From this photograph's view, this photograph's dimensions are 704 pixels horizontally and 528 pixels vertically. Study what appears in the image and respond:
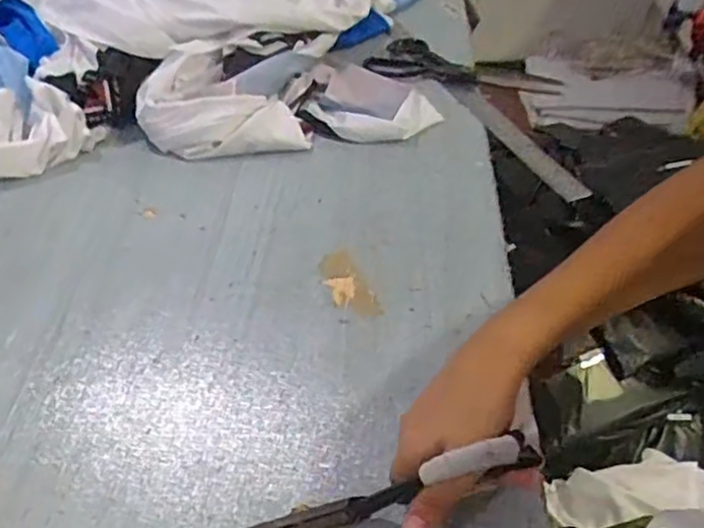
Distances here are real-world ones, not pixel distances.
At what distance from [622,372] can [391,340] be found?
0.66 meters

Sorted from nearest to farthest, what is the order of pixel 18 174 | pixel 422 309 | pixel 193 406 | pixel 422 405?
1. pixel 422 405
2. pixel 193 406
3. pixel 422 309
4. pixel 18 174

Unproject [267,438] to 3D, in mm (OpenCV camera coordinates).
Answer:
(-61, 125, 490)

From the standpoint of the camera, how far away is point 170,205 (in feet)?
2.29

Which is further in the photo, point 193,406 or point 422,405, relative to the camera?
point 193,406

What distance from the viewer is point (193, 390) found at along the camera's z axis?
526 mm

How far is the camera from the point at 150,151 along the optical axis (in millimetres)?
778

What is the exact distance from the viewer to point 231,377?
0.53 meters

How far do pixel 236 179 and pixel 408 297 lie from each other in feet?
0.81

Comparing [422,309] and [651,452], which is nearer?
[422,309]

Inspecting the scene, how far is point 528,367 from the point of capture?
0.40m

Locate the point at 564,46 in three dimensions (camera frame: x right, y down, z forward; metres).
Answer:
(0.622, -0.638, 2.002)

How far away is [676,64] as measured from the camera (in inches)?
65.84

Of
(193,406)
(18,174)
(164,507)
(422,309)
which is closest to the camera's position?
(164,507)

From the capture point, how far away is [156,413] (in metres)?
0.51

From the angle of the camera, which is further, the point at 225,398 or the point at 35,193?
the point at 35,193

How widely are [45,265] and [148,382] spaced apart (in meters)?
0.19

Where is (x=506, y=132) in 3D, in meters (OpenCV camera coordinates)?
(0.171, -0.146, 0.758)

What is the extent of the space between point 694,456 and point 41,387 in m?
0.99

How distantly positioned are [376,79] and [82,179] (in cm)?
36.9

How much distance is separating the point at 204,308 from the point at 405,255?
0.19m

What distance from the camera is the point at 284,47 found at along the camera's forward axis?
0.83 metres

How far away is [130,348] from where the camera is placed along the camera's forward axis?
0.56m
